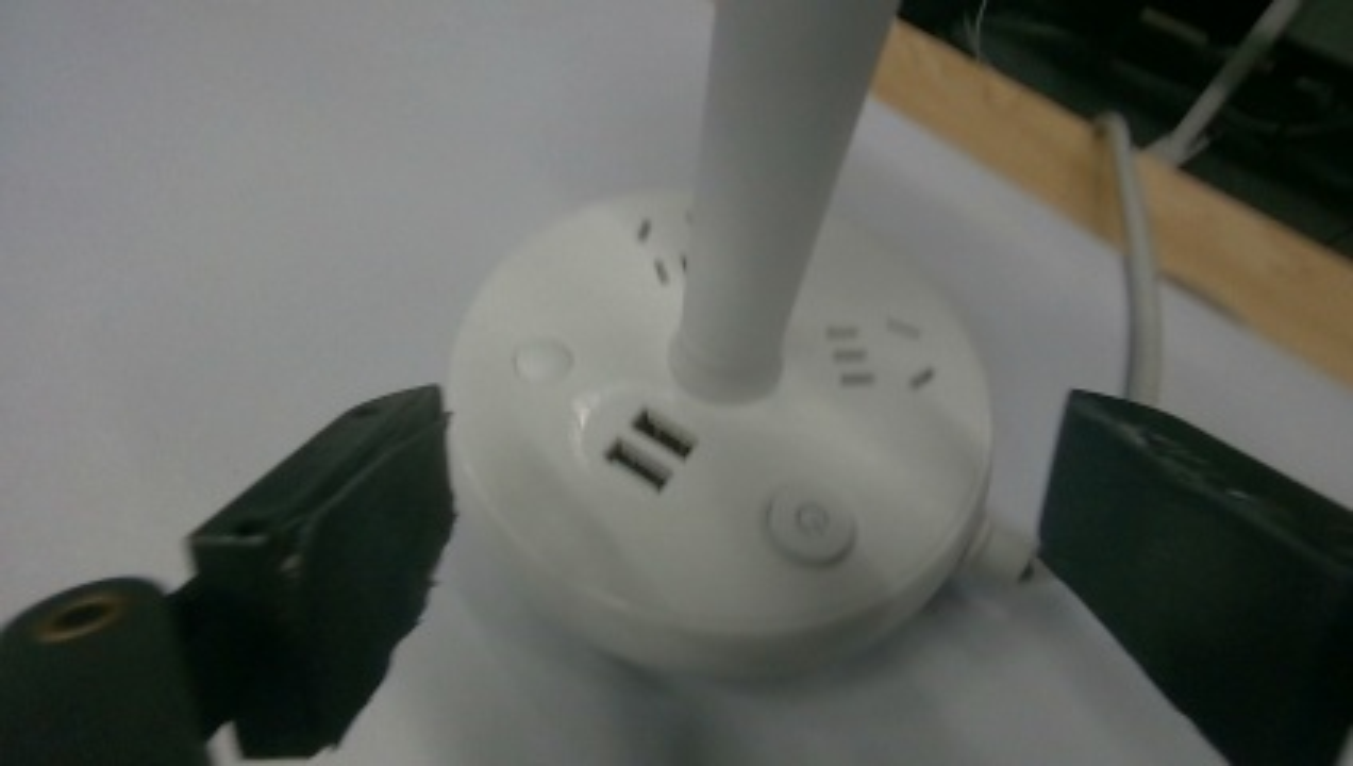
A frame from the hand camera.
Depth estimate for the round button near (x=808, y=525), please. 5.0 inches
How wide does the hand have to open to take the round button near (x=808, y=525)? 0.6 inches
